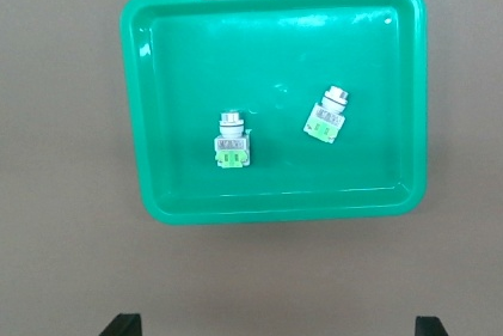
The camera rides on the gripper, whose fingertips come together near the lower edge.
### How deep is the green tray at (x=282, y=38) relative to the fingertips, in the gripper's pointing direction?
38.0 cm.

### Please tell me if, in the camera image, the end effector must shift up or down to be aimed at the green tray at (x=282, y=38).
Up.

